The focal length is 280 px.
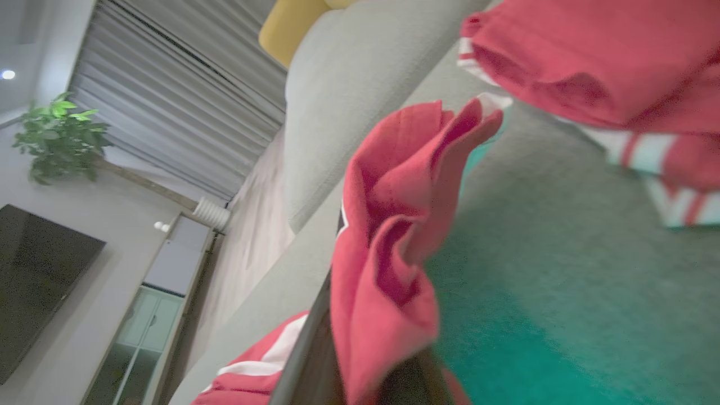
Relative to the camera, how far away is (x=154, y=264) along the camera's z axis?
7.087ft

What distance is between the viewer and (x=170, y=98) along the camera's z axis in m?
2.993

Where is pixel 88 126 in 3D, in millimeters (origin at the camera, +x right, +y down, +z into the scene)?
(-2507, -911, 2451)

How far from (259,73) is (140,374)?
295.2 centimetres

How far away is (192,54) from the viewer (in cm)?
281.7

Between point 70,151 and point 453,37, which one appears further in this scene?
point 70,151

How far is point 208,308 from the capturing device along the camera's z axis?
208.2cm

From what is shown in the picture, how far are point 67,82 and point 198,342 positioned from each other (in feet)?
9.722

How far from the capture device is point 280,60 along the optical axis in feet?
7.716

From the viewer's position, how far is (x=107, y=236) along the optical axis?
2333 mm

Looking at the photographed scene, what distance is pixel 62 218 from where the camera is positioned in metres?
2.176

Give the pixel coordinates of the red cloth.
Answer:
(388,236)

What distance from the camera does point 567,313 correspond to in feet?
0.312

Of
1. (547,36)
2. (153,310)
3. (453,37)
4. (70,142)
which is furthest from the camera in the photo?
(70,142)

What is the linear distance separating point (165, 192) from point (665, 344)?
3.649m

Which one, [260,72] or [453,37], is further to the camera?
[260,72]

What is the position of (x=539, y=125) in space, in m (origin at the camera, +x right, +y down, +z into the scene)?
(0.089, -0.050, 0.137)

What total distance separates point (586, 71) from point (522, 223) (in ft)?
0.197
